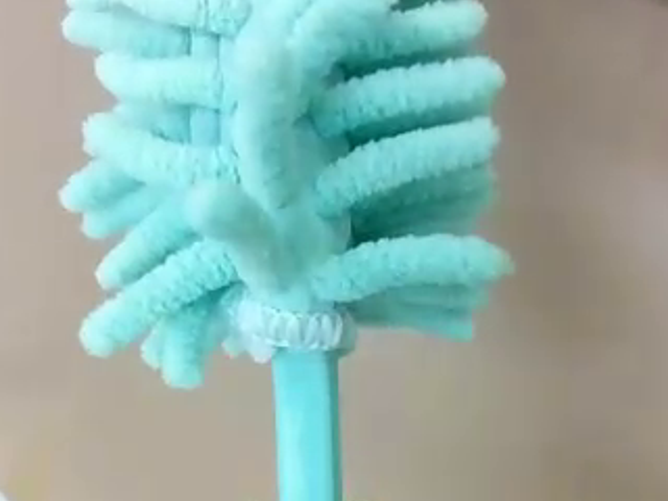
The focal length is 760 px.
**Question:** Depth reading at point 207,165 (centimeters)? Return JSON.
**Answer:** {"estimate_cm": 10.5}

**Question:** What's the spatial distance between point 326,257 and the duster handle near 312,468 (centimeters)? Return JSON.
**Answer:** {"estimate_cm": 3.2}

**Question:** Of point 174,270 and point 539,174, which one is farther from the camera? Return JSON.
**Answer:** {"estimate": "point 539,174"}

